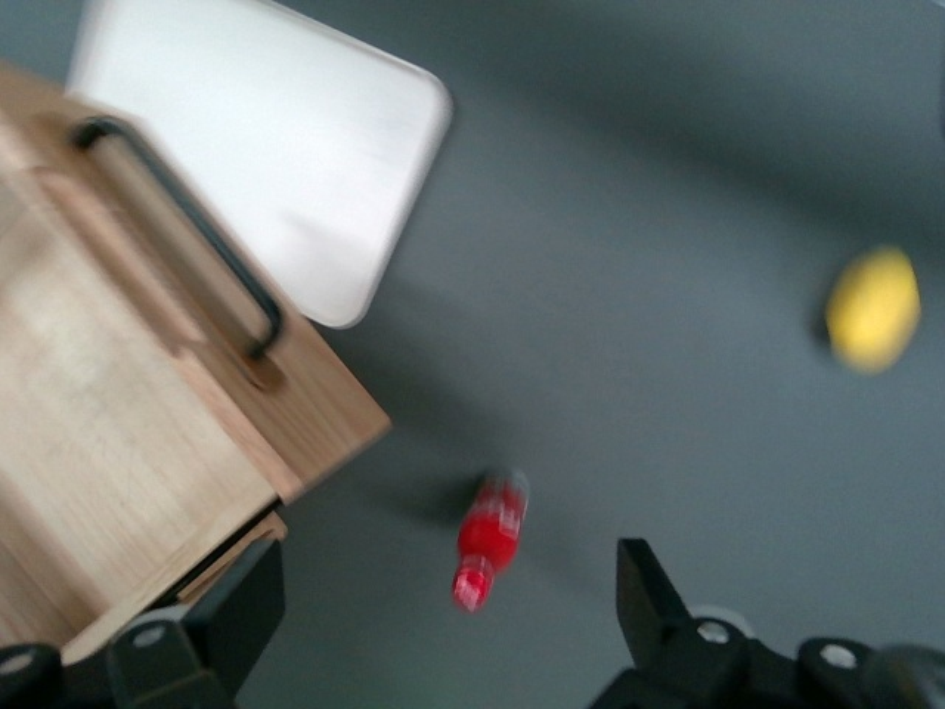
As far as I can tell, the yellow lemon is 46.9 cm from the camera.
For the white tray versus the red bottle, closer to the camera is the red bottle.
